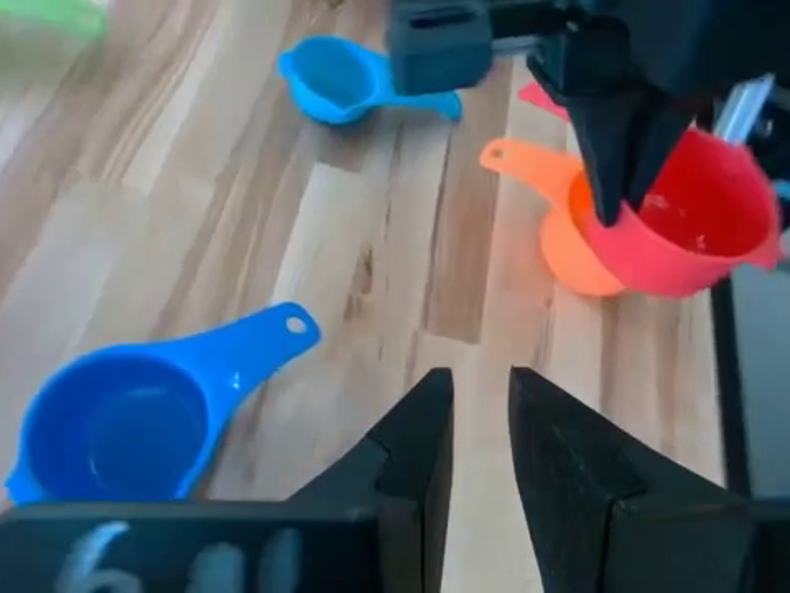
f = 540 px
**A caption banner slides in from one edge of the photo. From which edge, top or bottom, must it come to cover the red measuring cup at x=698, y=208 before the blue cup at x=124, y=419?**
top

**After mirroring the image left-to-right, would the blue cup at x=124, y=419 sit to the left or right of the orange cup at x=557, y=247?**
right

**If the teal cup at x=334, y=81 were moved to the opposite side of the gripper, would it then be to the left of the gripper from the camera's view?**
no

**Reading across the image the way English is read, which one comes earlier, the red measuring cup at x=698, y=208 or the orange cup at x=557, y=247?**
the orange cup

